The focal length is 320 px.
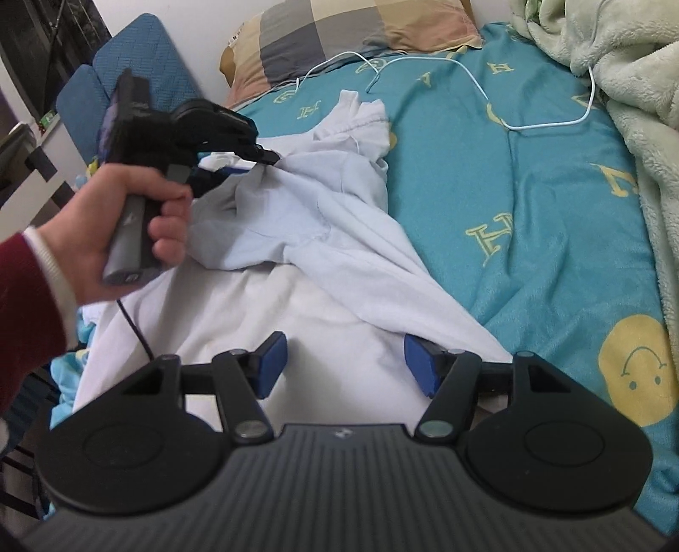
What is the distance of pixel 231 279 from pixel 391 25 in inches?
29.31

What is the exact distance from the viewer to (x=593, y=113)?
0.823 feet

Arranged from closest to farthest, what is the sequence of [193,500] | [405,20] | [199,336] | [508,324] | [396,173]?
[193,500] < [508,324] < [199,336] < [396,173] < [405,20]

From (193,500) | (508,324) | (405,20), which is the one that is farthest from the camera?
(405,20)

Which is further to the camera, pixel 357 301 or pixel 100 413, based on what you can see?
pixel 357 301

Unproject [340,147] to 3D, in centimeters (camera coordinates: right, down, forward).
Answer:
(-0.4, -10.5, 27.6)

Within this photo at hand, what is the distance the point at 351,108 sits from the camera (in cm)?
36.9

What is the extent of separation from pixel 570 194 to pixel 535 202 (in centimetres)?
3.7

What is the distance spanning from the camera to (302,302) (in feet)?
0.59

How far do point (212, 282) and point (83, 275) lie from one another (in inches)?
4.21

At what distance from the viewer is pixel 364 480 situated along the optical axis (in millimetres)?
44

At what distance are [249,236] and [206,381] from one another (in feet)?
0.59

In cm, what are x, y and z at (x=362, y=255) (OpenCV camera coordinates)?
(1.0, -0.4, 17.1)

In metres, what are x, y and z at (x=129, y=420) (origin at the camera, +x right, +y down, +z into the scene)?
(-0.047, 0.034, 0.050)

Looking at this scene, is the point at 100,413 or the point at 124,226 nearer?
the point at 100,413

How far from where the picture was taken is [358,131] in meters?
0.30

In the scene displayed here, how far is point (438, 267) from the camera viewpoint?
20.8 centimetres

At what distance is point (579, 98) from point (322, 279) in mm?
408

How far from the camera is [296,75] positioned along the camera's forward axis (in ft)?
2.28

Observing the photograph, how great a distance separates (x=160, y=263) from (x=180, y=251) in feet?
0.06

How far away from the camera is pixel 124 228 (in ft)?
0.58

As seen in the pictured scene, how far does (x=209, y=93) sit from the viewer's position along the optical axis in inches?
41.41

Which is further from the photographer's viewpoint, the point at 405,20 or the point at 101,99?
the point at 101,99
